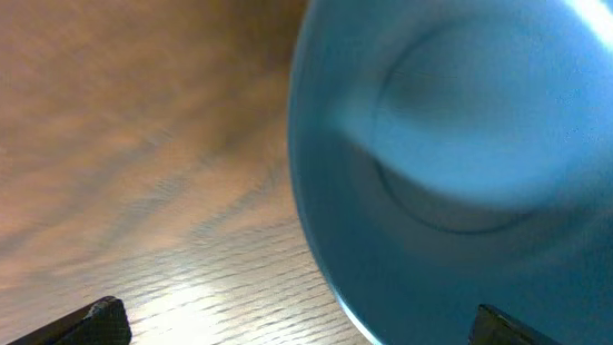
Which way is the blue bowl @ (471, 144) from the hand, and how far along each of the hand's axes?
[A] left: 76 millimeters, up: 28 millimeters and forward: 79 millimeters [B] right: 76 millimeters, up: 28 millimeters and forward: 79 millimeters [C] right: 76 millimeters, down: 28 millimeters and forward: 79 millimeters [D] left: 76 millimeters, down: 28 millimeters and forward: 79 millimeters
B

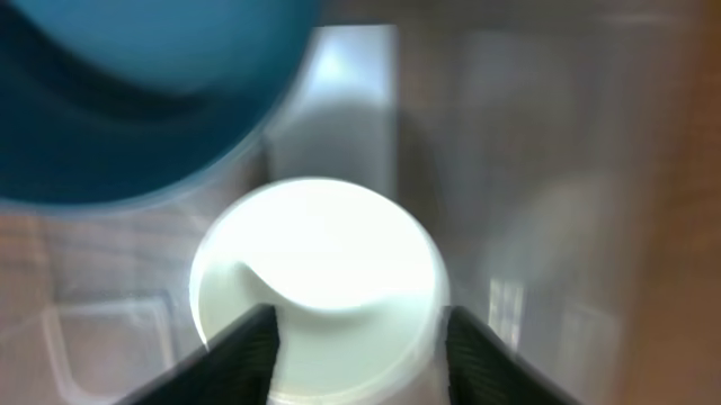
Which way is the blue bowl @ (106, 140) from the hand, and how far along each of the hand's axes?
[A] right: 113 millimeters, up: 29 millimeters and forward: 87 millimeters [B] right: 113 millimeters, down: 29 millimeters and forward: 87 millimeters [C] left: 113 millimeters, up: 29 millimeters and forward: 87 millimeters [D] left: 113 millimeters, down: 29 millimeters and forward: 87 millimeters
C

